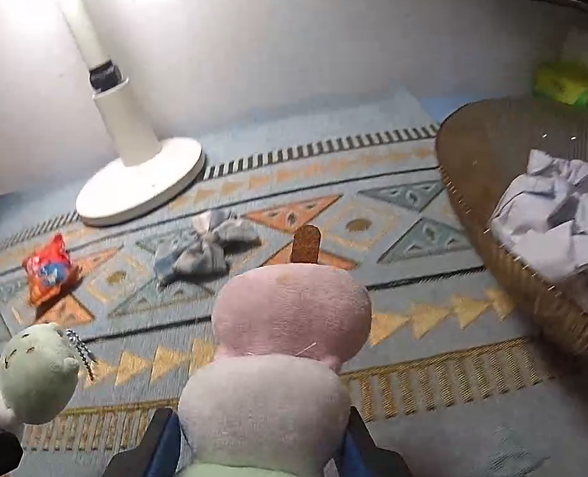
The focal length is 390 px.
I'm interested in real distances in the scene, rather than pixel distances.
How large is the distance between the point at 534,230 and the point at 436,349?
8.2 cm

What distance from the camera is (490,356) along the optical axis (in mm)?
182

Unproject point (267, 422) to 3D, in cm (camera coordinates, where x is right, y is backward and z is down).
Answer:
(-0.6, -9.6, 4.9)

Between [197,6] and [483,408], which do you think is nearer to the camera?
[483,408]

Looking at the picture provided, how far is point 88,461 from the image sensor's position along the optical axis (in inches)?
6.68

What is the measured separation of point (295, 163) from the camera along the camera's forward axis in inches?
14.61

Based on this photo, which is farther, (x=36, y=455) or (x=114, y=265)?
(x=114, y=265)

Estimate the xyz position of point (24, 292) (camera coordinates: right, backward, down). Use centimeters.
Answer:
(-25.9, -31.0, 4.1)

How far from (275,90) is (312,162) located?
14.3 centimetres

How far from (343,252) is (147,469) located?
203 mm

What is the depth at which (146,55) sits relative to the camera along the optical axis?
0.41 metres

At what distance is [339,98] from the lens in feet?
1.51

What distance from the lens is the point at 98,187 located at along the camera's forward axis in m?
0.40

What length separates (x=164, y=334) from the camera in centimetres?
23.5

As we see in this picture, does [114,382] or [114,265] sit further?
[114,265]

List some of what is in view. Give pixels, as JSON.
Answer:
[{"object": "gold wire basket", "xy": [533, 287]}]

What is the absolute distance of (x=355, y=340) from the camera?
12.5 cm
